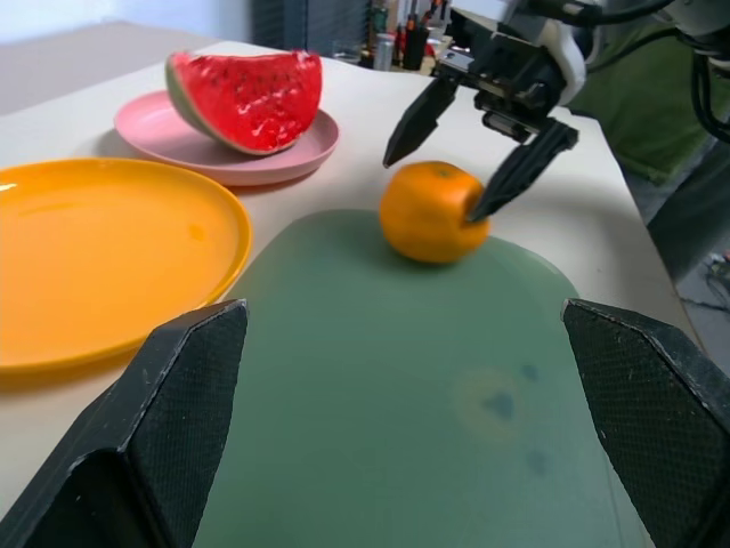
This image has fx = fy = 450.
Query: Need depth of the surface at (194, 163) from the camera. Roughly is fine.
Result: Roughly 36 centimeters
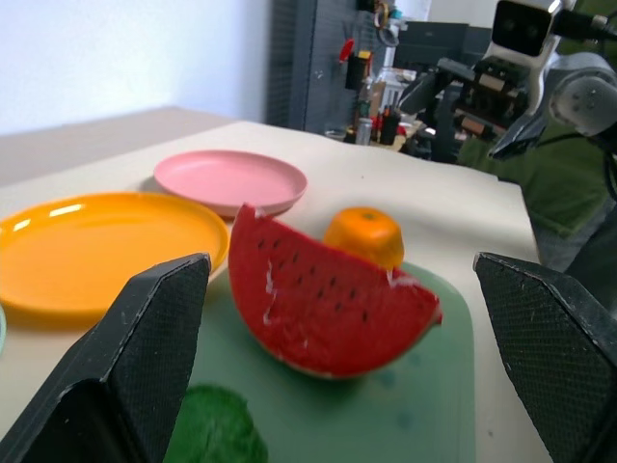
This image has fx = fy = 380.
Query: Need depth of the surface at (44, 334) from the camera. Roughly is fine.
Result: Roughly 24 centimeters
